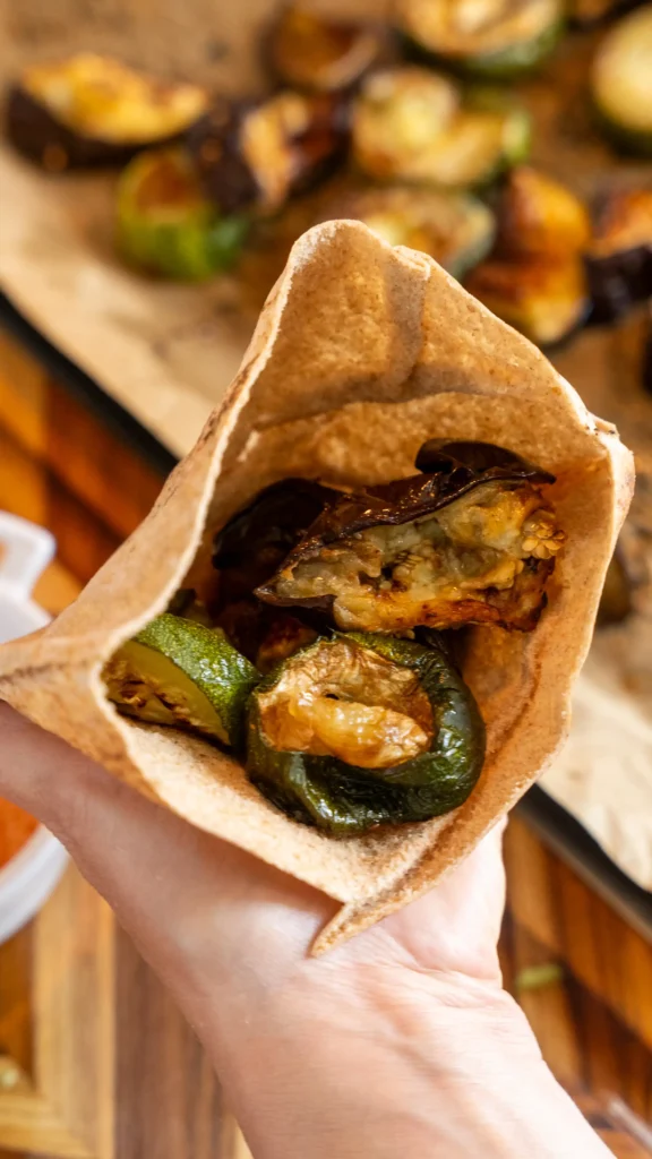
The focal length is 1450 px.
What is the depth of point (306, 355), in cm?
27.3
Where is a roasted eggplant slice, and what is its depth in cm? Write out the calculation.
Location: (428, 550)
Edge pixels: (257, 590), (556, 528)
Apparent size = sqrt((556 - 257)^2 + (590 - 528)^2) = 305 px
Real size ≈ 5.5 cm
Depth = focal length * real size / apparent size = 1450 * 5.5 / 305 = 26.1 cm
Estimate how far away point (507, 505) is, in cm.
25.6
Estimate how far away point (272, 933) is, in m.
0.262
